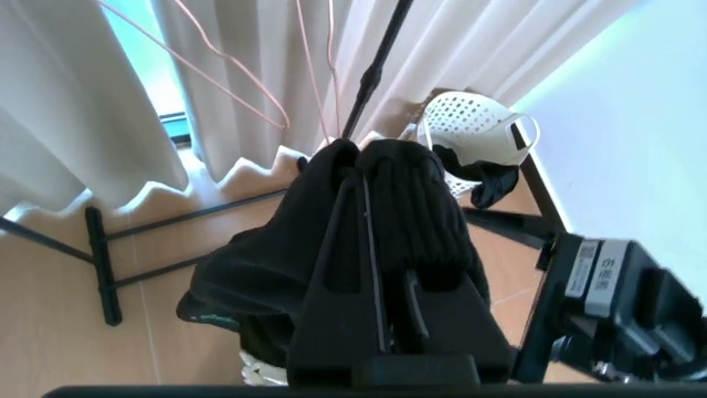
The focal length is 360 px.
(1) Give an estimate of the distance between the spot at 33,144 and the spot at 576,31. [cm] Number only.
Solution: 163.8
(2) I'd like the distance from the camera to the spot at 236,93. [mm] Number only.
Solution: 992
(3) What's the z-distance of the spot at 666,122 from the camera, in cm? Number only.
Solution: 111.0
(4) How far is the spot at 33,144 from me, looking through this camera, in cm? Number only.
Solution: 87.7
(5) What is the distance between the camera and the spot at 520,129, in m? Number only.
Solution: 1.404
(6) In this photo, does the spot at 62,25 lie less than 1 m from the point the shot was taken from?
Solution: yes
